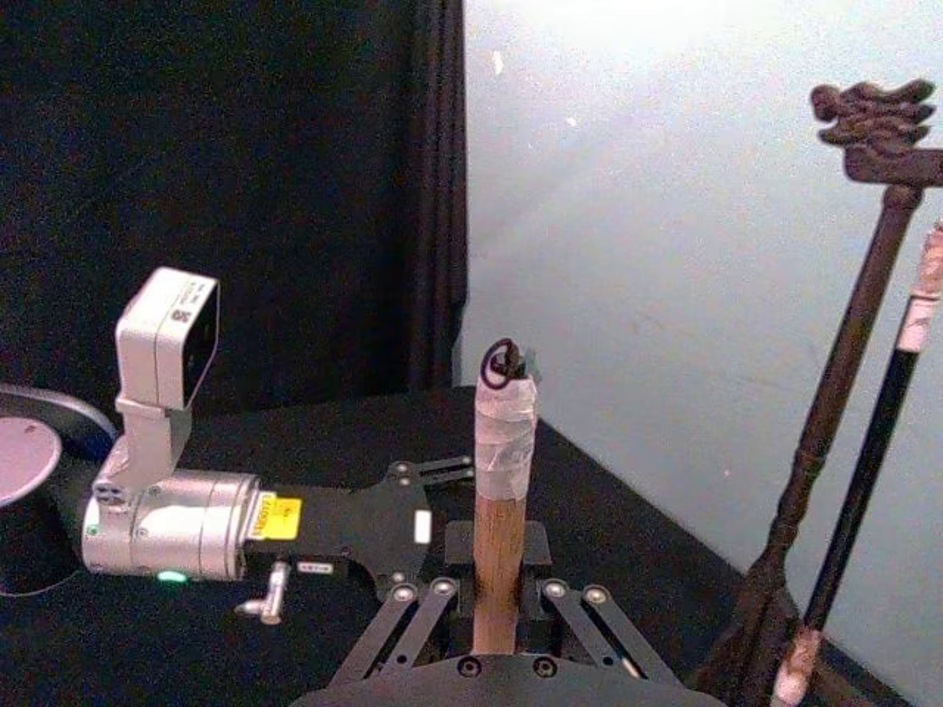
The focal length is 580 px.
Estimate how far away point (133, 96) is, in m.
0.70
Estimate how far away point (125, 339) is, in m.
0.20
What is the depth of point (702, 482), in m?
0.54
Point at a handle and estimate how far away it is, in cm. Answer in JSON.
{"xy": [500, 516], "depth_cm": 13.2}
